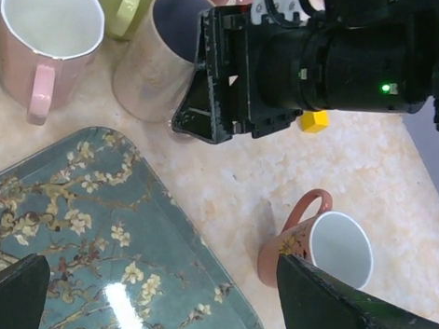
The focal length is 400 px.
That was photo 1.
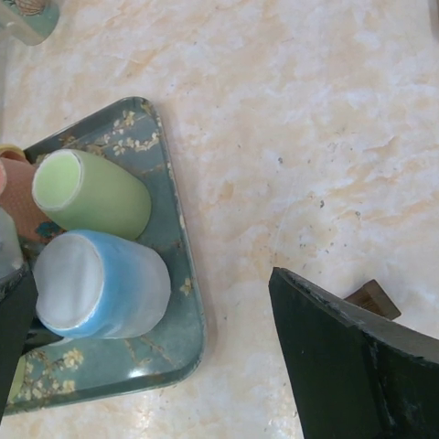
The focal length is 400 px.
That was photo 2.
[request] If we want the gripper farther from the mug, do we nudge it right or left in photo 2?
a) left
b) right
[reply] b) right
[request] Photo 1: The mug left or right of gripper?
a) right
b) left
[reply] a) right
